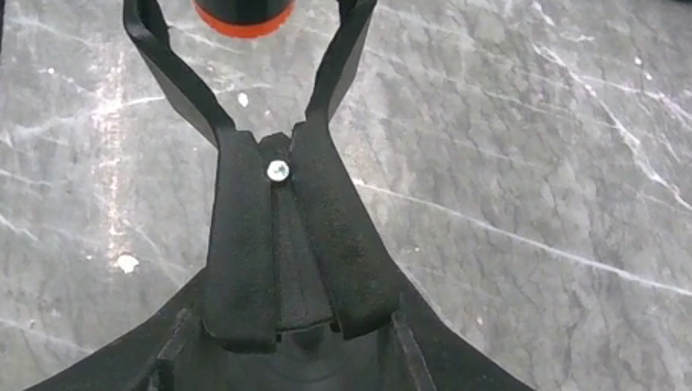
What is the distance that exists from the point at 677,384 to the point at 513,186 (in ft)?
0.424

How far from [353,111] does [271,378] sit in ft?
0.485

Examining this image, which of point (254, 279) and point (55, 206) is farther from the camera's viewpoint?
point (55, 206)

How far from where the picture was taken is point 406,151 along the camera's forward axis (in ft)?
1.181

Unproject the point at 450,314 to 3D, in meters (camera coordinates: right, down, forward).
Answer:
(0.053, 0.061, 0.337)

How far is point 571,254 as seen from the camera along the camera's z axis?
0.350 meters

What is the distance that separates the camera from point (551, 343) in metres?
0.336

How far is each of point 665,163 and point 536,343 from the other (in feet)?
0.415

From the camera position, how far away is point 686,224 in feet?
1.180

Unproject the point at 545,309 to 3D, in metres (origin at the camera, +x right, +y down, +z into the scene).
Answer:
(0.102, 0.059, 0.341)

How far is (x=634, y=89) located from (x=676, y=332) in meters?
0.137

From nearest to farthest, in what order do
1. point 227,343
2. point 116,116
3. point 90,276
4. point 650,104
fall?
point 227,343, point 90,276, point 116,116, point 650,104

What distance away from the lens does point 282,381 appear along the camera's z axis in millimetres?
314

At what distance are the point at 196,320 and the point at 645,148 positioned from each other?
0.326 meters

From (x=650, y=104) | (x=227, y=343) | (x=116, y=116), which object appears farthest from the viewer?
(x=650, y=104)

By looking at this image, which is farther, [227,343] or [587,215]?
[587,215]

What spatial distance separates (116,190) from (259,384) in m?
0.125

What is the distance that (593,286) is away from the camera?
34.6cm

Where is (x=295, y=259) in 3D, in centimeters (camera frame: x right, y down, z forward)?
(-0.9, 1.2, 12.3)

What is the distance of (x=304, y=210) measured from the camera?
4.98 inches

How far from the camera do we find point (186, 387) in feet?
0.316

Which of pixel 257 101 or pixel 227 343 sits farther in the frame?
pixel 257 101

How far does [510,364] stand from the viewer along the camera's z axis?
332 millimetres
